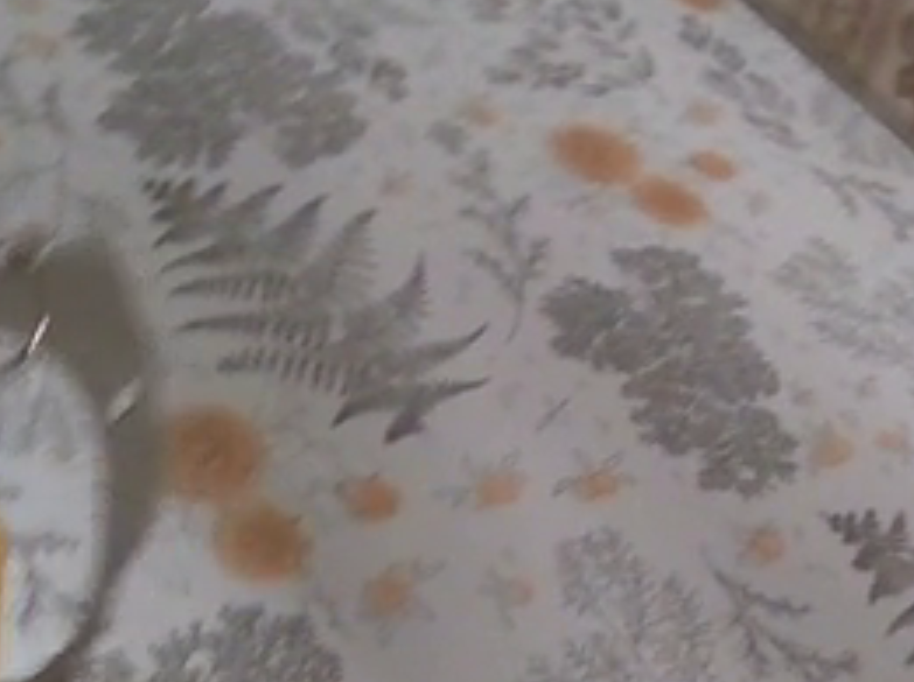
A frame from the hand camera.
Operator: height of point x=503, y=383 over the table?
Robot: approximately 0.0 cm
